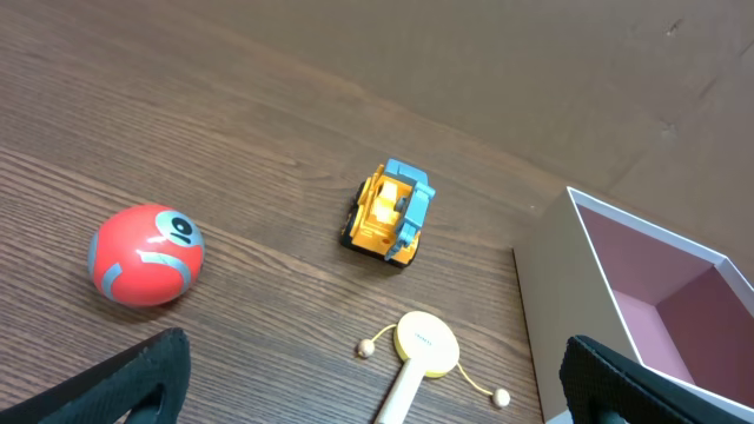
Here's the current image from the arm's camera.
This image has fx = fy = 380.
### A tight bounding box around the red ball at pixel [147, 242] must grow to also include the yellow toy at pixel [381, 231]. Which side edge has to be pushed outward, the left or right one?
Right

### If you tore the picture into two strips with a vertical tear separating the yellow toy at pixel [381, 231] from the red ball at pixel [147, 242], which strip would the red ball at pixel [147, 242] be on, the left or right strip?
Left

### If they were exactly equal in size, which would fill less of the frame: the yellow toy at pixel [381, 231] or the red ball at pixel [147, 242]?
The yellow toy

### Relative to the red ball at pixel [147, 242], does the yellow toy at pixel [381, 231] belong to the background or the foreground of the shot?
The background

